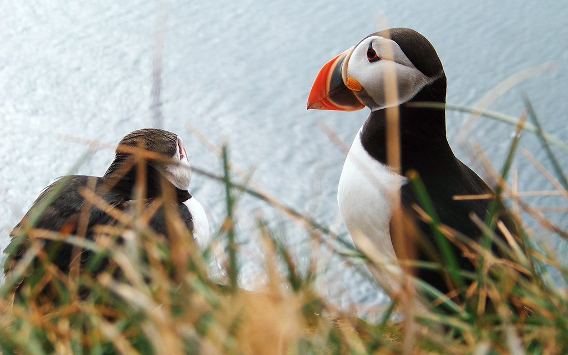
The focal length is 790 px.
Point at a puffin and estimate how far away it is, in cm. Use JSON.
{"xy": [416, 155], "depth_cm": 48.7}
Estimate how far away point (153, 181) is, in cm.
55.6
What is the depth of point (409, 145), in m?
0.486
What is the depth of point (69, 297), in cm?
32.0
